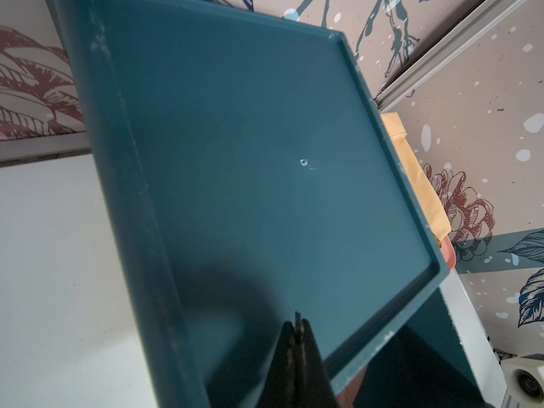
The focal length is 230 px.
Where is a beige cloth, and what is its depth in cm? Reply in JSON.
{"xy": [425, 194], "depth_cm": 56.4}
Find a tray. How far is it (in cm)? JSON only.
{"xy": [267, 217], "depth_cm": 11.2}
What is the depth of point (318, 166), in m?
0.14
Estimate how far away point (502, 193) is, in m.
0.53
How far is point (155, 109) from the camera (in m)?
0.10
